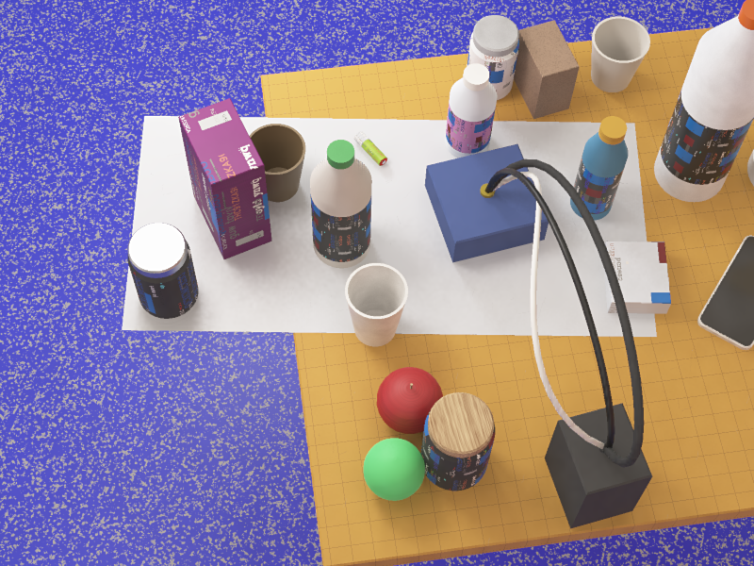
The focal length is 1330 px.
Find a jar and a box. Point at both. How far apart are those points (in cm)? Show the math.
Jar: at (496, 50), depth ≈ 161.5 cm
Box: at (545, 69), depth ≈ 162.2 cm
Difference in the image plane ≈ 6.4 cm
Depth difference = 162.2 − 161.5 = 0.7 cm
Straight-line distance = √(difference in the image plane² + depth difference²) = √(6.4² + 0.7²) = 6.4 cm
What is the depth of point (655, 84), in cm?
172.5
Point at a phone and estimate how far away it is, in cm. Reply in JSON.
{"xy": [733, 301], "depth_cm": 156.8}
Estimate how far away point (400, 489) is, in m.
1.41
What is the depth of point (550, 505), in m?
1.46
